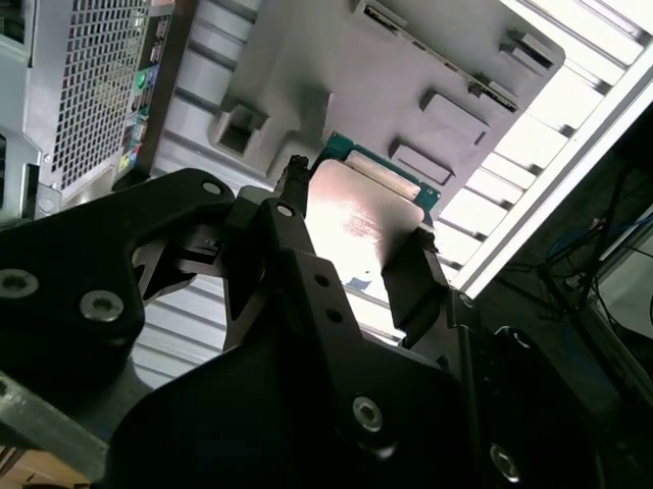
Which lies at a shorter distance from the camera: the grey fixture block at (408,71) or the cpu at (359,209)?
the cpu

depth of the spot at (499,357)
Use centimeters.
Close to 9.5 centimeters.

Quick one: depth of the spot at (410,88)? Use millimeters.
About 321 millimeters from the camera.

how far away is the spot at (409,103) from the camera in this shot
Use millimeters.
Around 328 millimeters.

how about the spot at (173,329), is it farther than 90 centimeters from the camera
No

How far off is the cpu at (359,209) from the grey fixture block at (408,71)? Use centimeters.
About 21.7 centimeters apart.

